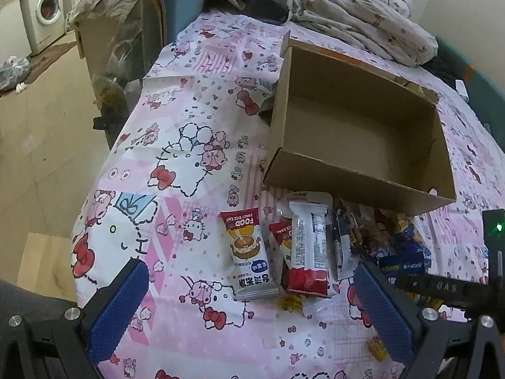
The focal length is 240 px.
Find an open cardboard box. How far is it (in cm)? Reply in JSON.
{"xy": [357, 173], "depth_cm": 24.4}
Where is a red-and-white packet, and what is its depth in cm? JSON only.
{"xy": [308, 251], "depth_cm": 22.7}
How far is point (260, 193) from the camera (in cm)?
31.8
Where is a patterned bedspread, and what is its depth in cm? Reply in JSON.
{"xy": [178, 106], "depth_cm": 38.8}
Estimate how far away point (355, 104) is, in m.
0.377
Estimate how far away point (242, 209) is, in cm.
29.6
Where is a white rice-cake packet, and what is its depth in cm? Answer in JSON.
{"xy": [251, 255], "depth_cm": 24.8}
